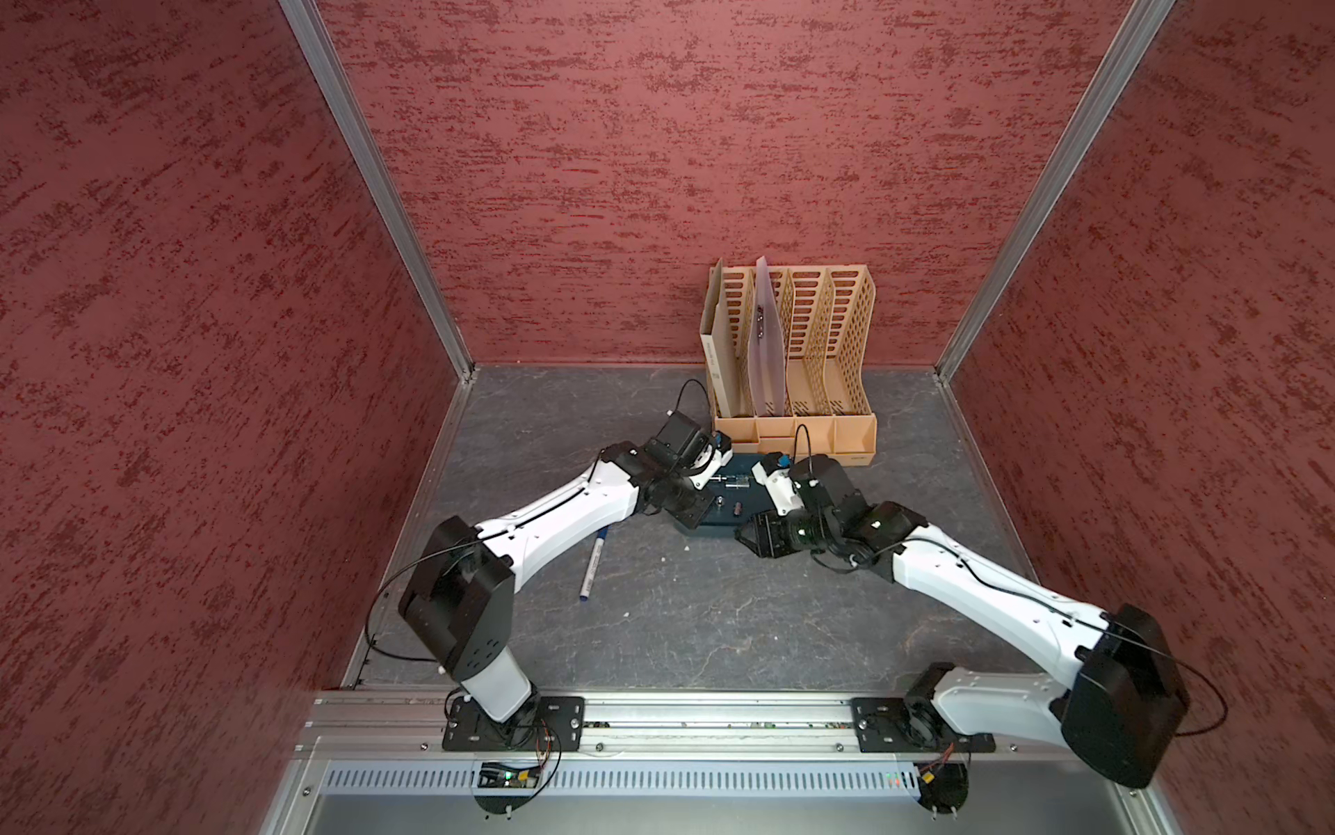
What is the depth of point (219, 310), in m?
0.61
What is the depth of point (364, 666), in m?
0.82
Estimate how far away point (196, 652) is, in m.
0.58
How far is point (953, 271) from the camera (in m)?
1.06
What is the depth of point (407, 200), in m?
0.94
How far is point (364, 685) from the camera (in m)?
0.80
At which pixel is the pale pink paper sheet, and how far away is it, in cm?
(765, 342), 117.1 cm
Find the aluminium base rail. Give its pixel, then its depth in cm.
(613, 724), 76.4 cm
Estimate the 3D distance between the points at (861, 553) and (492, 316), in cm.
95.0
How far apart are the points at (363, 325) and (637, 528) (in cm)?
60.8
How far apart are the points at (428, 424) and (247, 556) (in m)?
0.49
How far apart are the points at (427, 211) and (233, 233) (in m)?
0.38
